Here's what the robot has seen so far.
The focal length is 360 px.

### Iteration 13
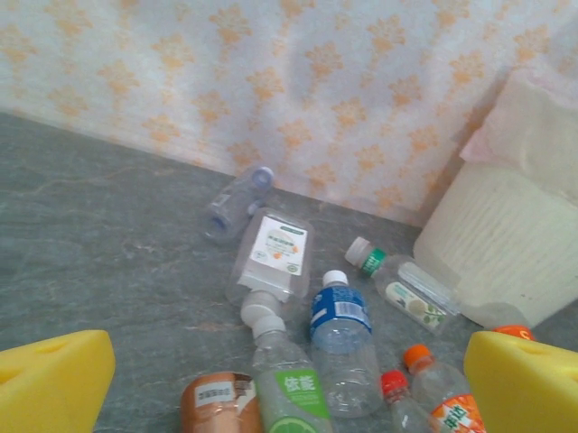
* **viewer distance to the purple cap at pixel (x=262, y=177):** 55.7 cm

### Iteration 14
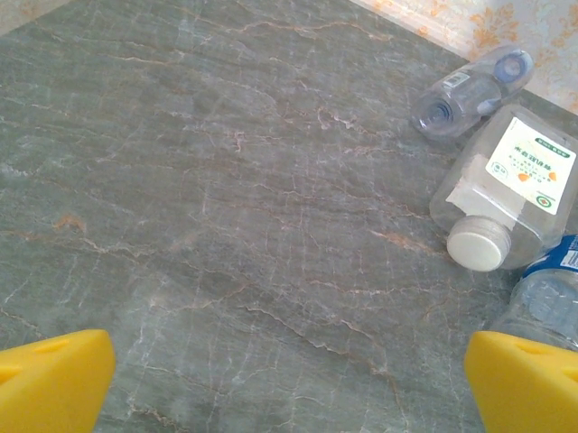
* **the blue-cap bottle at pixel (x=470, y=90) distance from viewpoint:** 32.0 cm

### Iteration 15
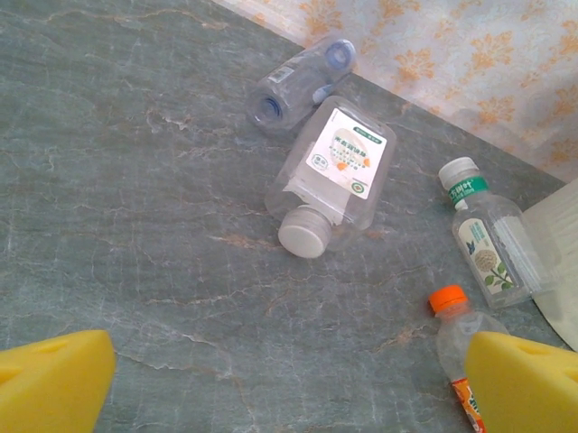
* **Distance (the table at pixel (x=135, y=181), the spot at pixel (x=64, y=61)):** 13.6 cm
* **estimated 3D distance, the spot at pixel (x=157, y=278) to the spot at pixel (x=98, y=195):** 7.9 cm

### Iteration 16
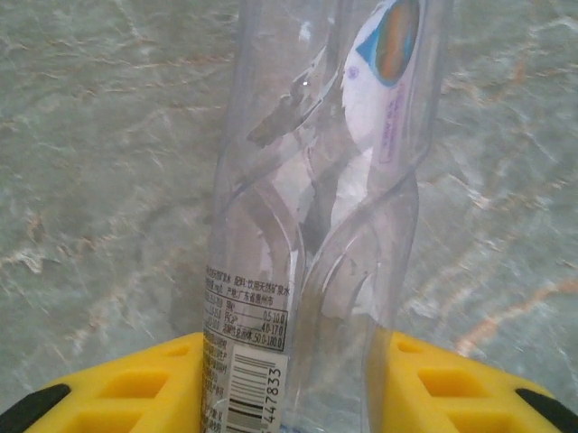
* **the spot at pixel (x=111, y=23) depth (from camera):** 12.2 cm
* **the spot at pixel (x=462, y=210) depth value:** 13.8 cm
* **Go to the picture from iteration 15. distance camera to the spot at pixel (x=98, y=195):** 26.4 cm
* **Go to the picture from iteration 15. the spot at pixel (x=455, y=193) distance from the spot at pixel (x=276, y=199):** 22.0 cm
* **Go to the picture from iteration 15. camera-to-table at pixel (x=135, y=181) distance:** 28.2 cm
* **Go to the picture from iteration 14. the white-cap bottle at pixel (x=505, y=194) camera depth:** 26.1 cm
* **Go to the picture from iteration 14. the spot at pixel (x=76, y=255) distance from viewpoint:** 22.4 cm
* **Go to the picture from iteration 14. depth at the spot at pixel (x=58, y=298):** 20.9 cm
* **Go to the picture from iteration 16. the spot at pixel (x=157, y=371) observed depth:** 7.0 cm
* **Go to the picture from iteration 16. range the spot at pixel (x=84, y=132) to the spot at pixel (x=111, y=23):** 3.9 cm
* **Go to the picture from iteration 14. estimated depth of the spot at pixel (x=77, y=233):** 23.2 cm
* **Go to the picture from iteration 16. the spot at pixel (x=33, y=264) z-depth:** 12.1 cm
